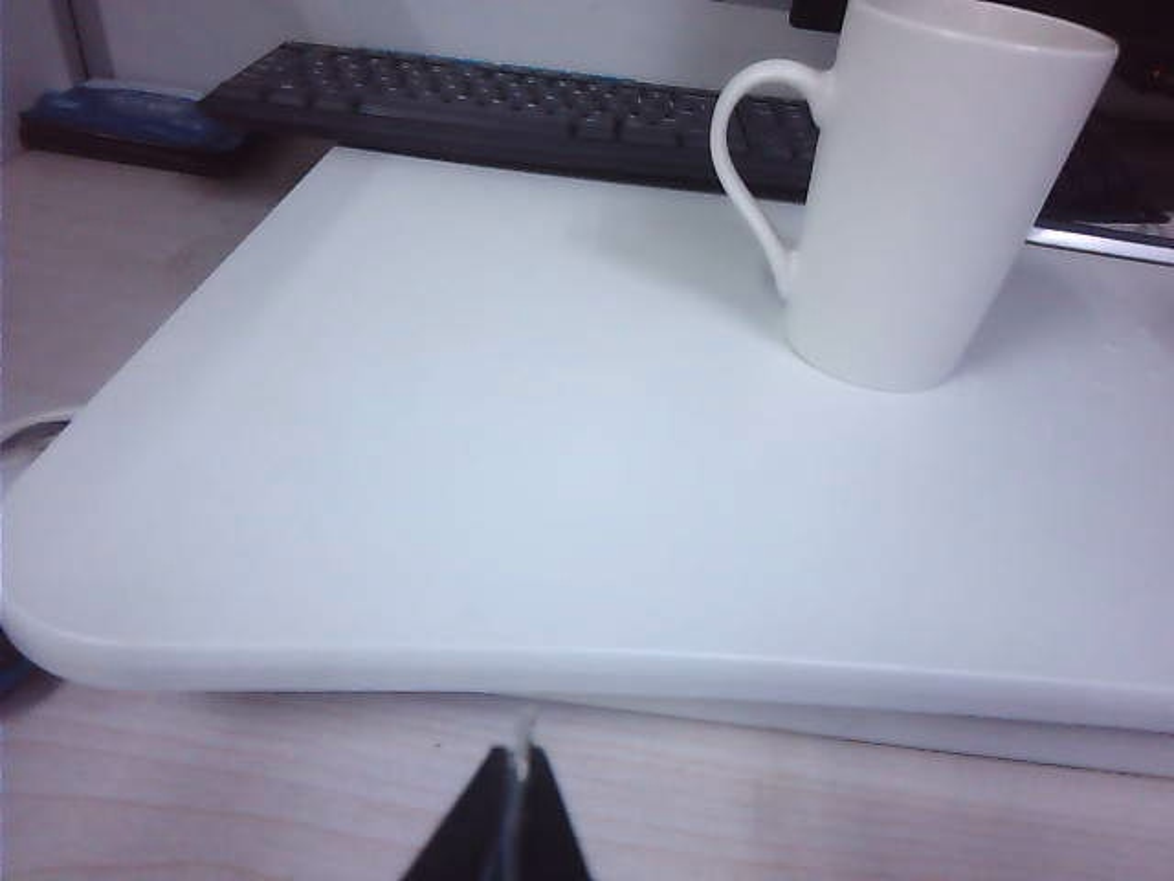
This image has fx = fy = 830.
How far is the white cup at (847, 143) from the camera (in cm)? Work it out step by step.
Actual size ≈ 11.2 cm
Edges: (730, 83), (1025, 235)
Size in pixels = √((1025 − 730)² + (235 − 83)²) = 332 px
Distance from the camera = focal length × actual size / size in pixels = 830 × 11.2 / 332 = 28.0 cm
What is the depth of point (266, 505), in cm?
23.0
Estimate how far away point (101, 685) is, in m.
0.19
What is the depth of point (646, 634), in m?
0.21
